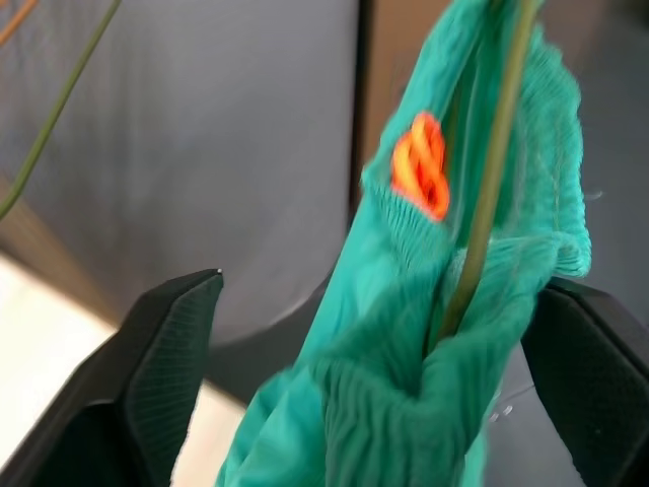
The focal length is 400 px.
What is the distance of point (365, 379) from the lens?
6.9 centimetres

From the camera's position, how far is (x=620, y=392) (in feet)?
0.215

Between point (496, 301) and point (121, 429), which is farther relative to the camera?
point (496, 301)

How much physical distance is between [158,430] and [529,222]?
0.310ft

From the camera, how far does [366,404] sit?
67 millimetres

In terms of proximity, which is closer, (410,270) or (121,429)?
(121,429)

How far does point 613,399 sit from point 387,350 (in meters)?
0.039

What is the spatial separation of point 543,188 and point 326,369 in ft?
0.243

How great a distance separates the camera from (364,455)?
0.064 meters

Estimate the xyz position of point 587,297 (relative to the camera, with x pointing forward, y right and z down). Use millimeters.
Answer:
(76, 51, 10)

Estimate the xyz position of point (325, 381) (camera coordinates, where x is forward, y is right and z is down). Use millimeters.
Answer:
(74, 1, 26)

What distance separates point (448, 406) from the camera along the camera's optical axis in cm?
6.9

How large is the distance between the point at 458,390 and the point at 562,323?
27 mm

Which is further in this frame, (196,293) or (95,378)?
(196,293)

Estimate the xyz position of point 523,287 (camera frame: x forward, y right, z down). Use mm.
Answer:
(81, 41, 9)

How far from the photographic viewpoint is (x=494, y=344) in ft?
0.242

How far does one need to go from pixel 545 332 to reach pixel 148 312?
81 millimetres

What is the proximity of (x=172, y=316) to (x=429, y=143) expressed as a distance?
0.265 ft

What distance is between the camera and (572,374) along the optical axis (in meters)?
0.077

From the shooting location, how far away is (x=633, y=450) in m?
0.064

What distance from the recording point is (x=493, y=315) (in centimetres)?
8.1
